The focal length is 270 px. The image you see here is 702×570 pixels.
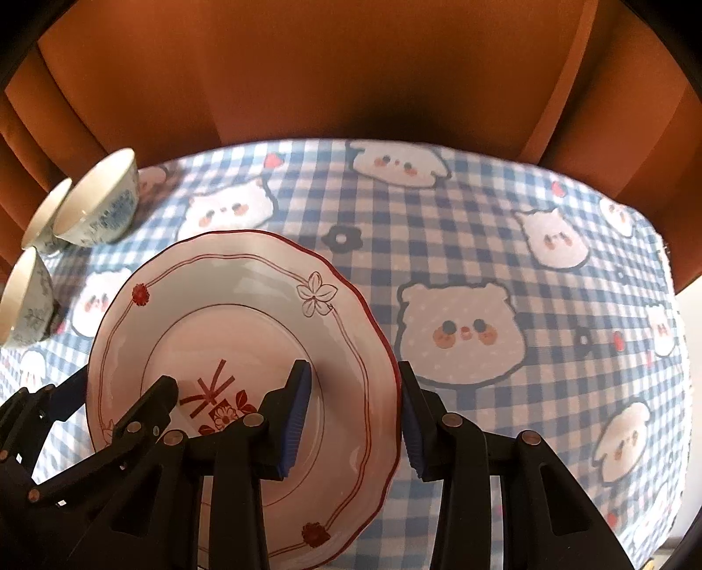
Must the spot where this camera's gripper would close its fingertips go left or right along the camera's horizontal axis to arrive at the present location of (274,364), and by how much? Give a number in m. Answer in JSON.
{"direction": "left", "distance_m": 0.037}

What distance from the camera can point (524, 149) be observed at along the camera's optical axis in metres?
0.23

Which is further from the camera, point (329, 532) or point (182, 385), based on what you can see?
point (182, 385)

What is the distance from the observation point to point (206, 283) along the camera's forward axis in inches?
5.02

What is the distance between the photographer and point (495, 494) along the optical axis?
123mm

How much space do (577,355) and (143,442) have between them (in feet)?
0.92

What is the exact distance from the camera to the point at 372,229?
0.694 feet

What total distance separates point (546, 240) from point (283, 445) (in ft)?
0.91

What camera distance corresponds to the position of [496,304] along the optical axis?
18.3 centimetres

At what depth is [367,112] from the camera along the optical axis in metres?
0.23

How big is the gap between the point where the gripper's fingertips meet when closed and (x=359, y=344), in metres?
0.03

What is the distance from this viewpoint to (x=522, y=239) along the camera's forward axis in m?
0.21

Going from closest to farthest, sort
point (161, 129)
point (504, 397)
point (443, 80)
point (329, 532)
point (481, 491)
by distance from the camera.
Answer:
point (481, 491)
point (329, 532)
point (504, 397)
point (443, 80)
point (161, 129)

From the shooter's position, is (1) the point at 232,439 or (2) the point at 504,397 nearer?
(1) the point at 232,439

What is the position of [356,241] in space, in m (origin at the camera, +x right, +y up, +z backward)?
(0.006, 0.046, -0.206)

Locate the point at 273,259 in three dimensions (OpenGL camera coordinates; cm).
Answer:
(-3.5, 1.9, -12.1)

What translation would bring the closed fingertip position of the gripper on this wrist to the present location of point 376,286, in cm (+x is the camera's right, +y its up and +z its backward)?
(1.8, 4.6, -6.0)

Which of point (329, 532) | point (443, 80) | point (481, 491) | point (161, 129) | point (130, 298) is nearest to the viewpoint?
point (481, 491)

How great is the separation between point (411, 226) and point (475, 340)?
10.4 cm

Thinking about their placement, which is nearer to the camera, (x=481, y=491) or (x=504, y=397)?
(x=481, y=491)

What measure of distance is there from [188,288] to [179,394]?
0.06 meters

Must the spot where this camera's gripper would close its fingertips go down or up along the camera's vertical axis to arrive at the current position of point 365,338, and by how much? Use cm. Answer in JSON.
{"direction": "up", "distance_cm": 2.2}

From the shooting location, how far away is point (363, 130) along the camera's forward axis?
0.835 ft

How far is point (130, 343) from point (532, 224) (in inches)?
13.52

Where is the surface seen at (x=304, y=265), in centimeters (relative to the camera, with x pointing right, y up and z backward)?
(-1.9, 1.5, -11.7)

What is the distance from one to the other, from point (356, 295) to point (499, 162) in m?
0.26

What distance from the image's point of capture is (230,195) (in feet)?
0.77
